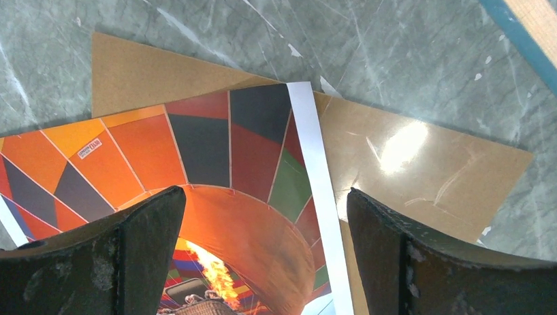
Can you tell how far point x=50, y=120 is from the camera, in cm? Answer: approx. 22.1 cm
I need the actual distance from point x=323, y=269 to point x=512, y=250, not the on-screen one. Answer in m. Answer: approx. 0.151 m
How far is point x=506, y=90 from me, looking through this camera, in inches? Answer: approx. 7.4 in
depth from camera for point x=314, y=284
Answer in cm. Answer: approx. 26.1 cm
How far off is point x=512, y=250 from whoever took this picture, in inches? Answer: approx. 9.2 in
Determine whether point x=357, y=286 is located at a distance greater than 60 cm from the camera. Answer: no
